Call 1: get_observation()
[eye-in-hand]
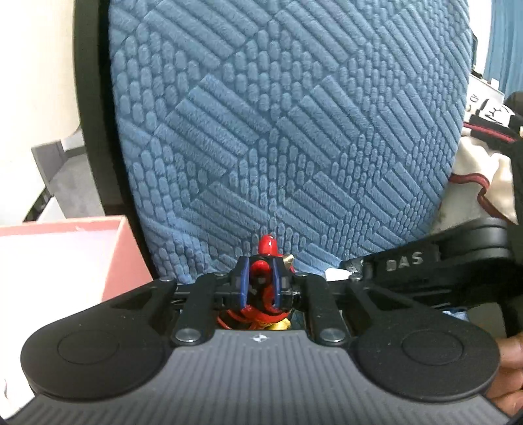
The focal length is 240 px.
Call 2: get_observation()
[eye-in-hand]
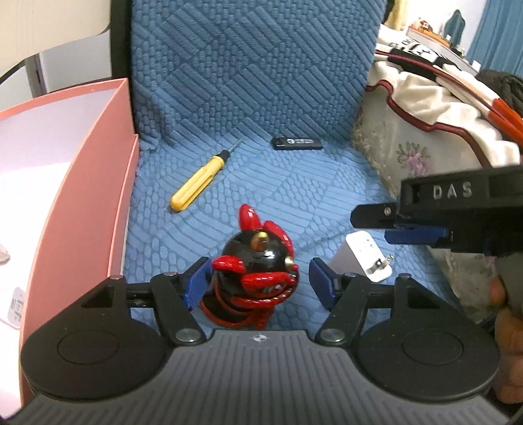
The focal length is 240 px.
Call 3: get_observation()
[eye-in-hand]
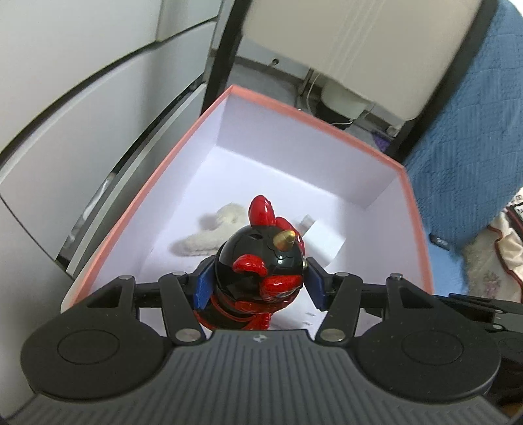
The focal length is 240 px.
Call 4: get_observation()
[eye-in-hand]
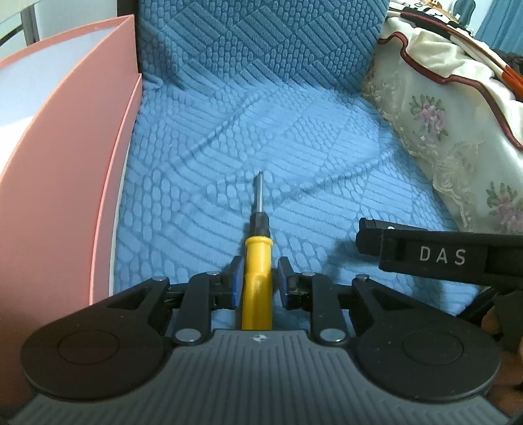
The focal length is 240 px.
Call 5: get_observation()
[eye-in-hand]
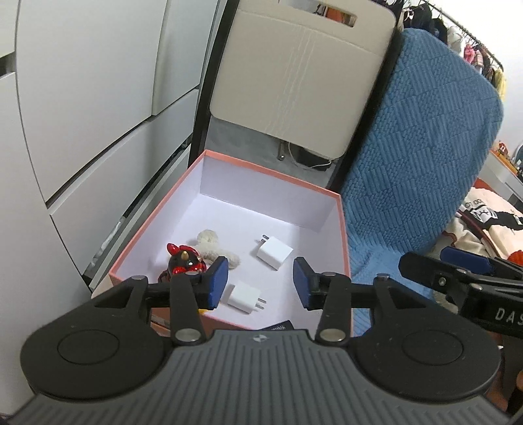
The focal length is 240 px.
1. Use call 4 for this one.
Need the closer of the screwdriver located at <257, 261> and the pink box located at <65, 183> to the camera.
the pink box
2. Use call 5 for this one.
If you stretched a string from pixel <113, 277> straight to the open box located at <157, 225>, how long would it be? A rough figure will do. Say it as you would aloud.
fourteen centimetres
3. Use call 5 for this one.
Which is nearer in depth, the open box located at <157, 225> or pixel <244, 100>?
the open box located at <157, 225>
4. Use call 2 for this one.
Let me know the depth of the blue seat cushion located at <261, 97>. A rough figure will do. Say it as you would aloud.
thirty-three centimetres
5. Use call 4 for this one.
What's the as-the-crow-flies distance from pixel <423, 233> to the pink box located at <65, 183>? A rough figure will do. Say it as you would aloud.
eighteen centimetres
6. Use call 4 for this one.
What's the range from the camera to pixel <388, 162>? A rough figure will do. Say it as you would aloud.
twenty-seven centimetres
